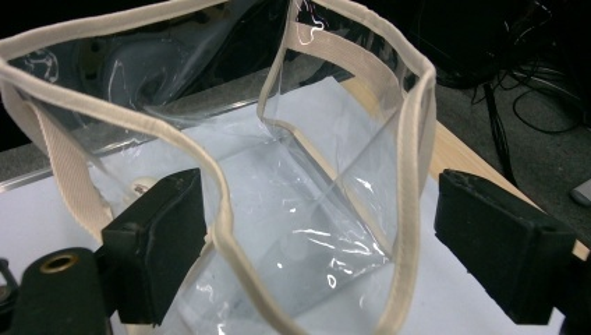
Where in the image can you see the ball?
(142, 186)

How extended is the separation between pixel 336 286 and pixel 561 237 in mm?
247

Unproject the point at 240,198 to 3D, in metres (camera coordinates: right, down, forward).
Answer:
(-0.062, 0.036, 0.347)

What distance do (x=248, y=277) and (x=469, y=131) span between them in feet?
4.571

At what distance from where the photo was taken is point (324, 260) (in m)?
0.305

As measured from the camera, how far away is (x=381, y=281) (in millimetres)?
292

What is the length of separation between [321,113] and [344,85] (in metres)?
0.072

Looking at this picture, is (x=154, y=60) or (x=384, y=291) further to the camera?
(x=384, y=291)

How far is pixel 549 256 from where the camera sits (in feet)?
0.208

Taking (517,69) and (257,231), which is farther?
(517,69)

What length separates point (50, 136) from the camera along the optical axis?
0.185 meters

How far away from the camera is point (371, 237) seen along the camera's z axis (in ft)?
1.044

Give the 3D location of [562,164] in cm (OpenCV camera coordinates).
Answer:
(103.6, -1.2, 116.5)

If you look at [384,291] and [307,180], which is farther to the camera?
[307,180]

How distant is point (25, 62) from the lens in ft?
0.582

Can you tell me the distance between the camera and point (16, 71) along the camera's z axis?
0.160 metres

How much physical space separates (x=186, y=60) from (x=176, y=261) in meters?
0.224

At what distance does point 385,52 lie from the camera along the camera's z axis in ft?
0.766
